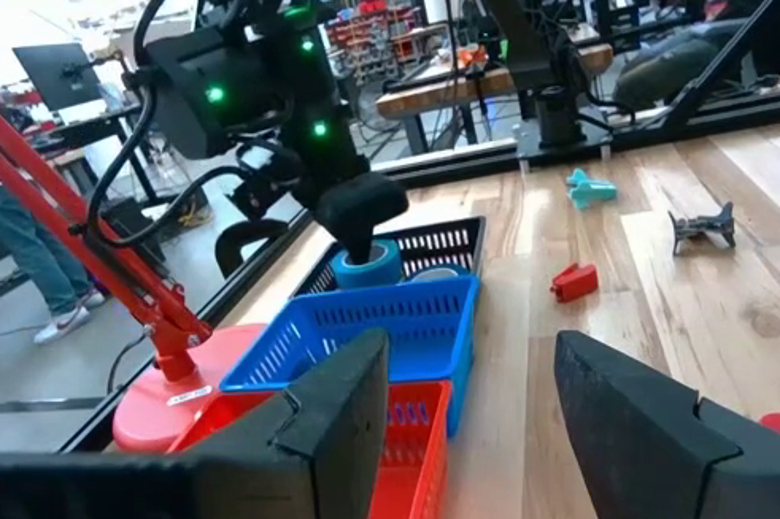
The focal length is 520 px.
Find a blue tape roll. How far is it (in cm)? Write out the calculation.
Pixel: (378, 273)
Edges: (331, 268), (400, 260)
Span in pixels = sqrt((400 - 331)^2 + (268 - 260)^2) = 69 px
Actual span: about 6.0 cm
Depth = focal length * actual span / span in pixels = 520 * 6.0 / 69 = 45.2 cm
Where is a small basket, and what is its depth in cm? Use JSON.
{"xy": [445, 243], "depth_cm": 48.2}
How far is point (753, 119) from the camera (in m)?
0.668
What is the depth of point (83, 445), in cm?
38.3
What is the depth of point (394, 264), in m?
0.444
